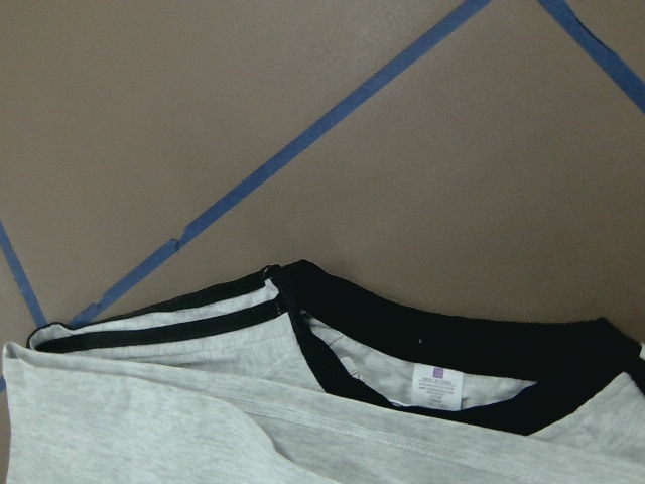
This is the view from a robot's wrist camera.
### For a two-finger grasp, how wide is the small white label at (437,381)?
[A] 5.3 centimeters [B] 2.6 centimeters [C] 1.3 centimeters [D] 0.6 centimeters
B

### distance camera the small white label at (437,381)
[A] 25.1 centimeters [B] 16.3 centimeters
A

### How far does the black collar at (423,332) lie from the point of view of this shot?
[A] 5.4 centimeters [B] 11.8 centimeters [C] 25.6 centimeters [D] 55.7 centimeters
C

